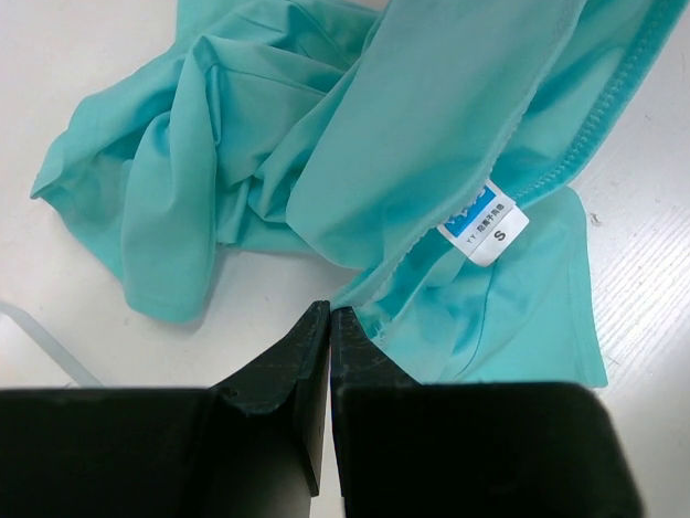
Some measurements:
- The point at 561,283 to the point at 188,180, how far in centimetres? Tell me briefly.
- About 26.2 centimeters apart.
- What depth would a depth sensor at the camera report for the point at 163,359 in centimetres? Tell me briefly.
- Depth: 33.9 centimeters.
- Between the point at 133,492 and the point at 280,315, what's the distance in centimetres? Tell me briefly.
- roughly 30.7 centimeters
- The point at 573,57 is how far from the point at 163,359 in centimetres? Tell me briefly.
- ~33.5 centimeters
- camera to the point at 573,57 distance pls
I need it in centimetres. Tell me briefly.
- 20.2 centimeters from the camera.
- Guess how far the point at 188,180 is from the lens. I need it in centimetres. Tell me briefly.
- Looks like 29.2 centimeters.
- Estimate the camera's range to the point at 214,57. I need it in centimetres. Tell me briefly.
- About 29.1 centimeters from the camera.
